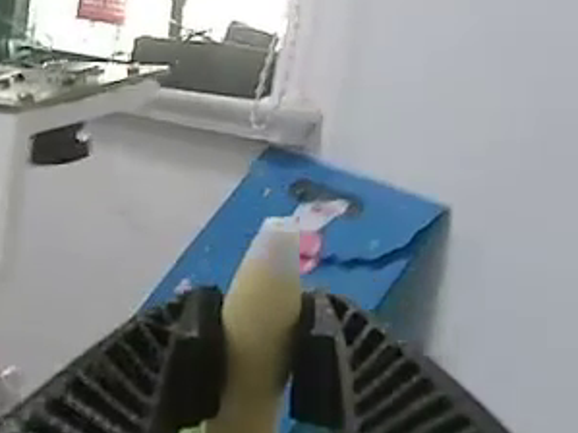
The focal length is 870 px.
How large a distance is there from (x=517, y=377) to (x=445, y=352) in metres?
0.055

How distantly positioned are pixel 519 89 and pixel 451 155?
0.066 meters

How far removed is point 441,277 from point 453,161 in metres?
0.080

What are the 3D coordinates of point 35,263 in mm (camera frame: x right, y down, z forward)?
(-302, 55, 1064)

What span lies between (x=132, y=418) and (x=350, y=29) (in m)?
0.597

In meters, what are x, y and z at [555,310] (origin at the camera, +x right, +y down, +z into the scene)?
(0.163, 0.057, 0.534)

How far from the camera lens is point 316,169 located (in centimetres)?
67.7

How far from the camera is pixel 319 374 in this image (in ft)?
0.394

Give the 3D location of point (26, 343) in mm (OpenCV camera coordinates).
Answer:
(-312, 149, 1068)

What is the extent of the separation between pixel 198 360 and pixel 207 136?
0.713 m

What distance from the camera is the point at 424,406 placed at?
0.102 m

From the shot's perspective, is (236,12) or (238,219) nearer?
(238,219)

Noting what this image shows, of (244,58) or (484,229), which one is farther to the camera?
(244,58)

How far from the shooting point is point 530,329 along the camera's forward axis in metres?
0.547

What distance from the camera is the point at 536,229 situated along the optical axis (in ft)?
1.789

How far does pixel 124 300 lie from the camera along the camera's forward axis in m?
0.920

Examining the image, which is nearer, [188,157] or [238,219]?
[238,219]

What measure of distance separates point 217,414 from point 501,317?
458 millimetres

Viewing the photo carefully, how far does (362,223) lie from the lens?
61.7 centimetres

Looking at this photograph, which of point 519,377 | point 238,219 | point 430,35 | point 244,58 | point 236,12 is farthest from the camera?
point 236,12

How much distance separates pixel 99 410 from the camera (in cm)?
10.3

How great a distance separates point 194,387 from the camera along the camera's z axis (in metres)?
0.122

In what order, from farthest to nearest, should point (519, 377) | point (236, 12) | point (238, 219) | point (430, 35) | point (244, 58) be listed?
1. point (236, 12)
2. point (244, 58)
3. point (238, 219)
4. point (430, 35)
5. point (519, 377)
